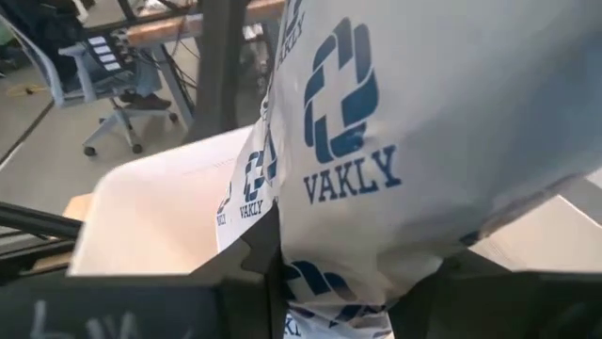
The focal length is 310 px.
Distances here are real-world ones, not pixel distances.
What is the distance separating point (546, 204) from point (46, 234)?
1.758ft

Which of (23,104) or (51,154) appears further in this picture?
(23,104)

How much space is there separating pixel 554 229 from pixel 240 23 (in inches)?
14.97

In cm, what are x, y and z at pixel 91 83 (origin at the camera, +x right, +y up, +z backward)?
(-126.5, 51.3, -182.5)

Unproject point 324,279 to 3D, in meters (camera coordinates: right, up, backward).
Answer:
(0.006, -0.028, -0.077)

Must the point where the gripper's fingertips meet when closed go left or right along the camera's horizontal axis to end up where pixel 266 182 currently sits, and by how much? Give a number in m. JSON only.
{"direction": "left", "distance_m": 0.022}

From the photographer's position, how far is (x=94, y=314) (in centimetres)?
3.4

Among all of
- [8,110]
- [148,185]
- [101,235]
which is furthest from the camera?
[8,110]

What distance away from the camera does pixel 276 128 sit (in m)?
0.095

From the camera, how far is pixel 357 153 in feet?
0.198

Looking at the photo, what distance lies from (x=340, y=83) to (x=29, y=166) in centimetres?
295.3

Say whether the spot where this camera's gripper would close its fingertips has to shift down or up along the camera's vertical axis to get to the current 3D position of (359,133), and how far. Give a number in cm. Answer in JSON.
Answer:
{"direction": "up", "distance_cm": 2.5}

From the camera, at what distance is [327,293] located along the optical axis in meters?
0.080

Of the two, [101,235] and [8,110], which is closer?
[101,235]

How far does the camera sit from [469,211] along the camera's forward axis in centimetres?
5.3

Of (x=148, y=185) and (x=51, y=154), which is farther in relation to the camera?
(x=51, y=154)

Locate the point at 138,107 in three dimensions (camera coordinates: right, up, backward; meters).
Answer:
(-1.253, 0.466, -2.344)

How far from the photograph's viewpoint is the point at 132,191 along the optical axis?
0.285 metres

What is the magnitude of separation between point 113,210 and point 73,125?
2931 mm

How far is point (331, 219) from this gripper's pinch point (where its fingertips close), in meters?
0.043

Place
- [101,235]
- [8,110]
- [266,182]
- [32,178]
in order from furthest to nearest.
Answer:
[8,110] > [32,178] > [101,235] > [266,182]

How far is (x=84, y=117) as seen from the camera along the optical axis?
264.8cm

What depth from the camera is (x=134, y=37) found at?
4.930 ft

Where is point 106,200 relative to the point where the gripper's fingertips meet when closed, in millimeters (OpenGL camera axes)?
(-178, -9, -152)

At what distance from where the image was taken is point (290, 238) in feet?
0.256

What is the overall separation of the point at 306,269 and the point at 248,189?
51 mm
